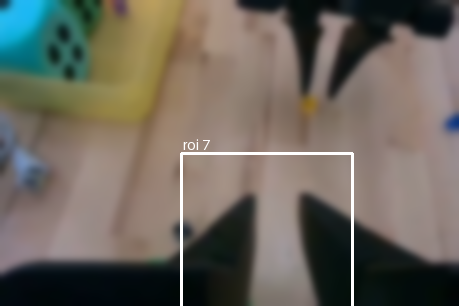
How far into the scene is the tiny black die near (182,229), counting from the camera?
23.3 cm
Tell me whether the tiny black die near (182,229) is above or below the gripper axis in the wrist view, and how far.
8.3 cm down
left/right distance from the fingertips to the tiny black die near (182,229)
7.1 cm to the left
